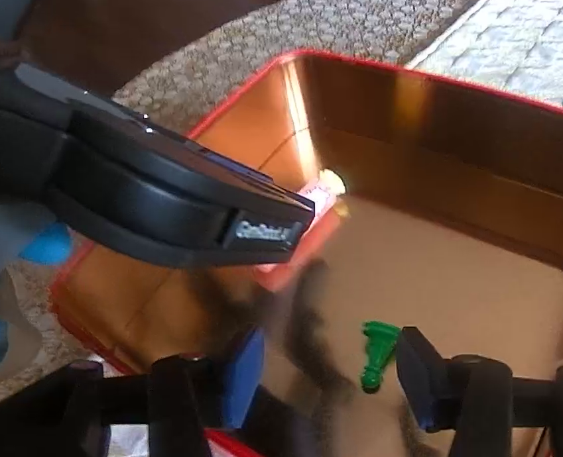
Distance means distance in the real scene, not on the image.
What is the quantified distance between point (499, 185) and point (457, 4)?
24.8 cm

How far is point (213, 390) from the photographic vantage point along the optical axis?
9.6 centimetres

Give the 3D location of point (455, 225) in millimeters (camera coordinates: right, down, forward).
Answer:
(85, -1, 233)

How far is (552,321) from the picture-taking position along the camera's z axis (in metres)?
0.188

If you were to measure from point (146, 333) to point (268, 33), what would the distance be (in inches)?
11.86

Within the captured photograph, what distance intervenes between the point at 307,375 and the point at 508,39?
0.984 feet

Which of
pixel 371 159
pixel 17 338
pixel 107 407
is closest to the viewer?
pixel 107 407

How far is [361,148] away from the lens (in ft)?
0.902

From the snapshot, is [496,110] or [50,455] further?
[496,110]

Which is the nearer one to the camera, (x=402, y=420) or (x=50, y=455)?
(x=50, y=455)

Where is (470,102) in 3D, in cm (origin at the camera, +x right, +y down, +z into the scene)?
(8.7, -5.9, 21.4)

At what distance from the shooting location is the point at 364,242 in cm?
24.2

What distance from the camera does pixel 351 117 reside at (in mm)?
270

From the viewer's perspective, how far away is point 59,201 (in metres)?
0.087

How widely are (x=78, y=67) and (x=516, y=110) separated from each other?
1.819m

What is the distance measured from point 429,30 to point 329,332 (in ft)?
0.931

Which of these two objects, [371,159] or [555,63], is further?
[555,63]

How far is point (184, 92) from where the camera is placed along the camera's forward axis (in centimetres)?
38.2

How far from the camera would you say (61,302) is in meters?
0.179

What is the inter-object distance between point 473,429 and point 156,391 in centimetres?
5.3

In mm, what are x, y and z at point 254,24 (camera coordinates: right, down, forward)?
(-28, -191, 440)

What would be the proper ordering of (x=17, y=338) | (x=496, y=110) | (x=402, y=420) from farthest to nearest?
(x=496, y=110), (x=402, y=420), (x=17, y=338)

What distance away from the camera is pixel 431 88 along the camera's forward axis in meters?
0.222
